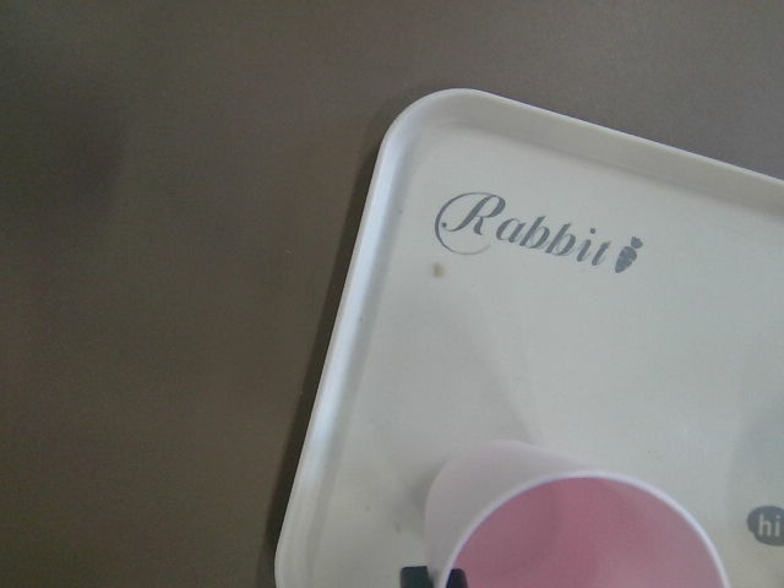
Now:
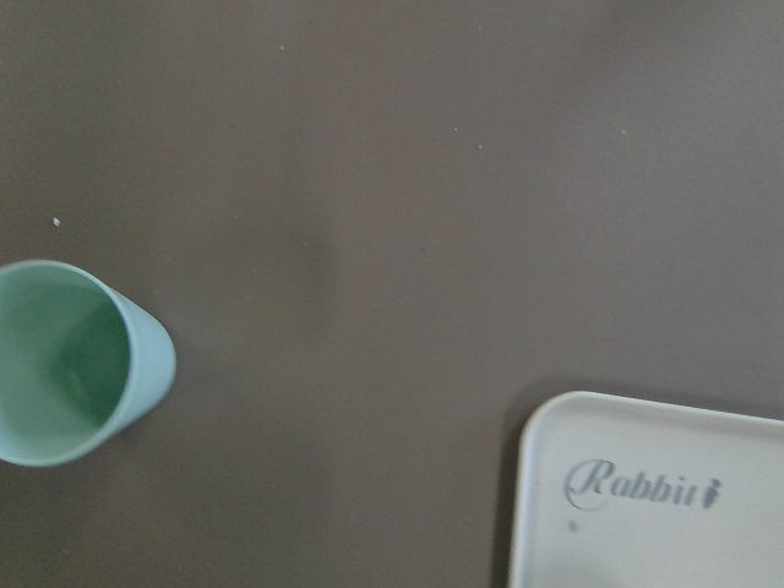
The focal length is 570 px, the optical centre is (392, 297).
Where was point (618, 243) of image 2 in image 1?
out of view
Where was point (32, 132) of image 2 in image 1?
out of view
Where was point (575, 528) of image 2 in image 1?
[440, 273]
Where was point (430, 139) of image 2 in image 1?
out of view
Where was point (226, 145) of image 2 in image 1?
out of view
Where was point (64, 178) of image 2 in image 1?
out of view
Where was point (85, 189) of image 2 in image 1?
out of view
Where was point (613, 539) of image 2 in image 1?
[489, 294]
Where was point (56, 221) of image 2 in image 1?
out of view
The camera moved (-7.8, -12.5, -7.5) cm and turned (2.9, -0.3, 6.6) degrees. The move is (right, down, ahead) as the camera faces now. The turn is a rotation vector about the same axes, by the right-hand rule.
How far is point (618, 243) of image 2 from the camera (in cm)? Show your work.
Match in image 1: out of view, so can't triangulate
Depth by eye ≈ 33.0 cm
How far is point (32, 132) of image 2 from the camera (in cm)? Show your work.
Match in image 1: out of view, so can't triangulate
Depth by eye ≈ 32.1 cm
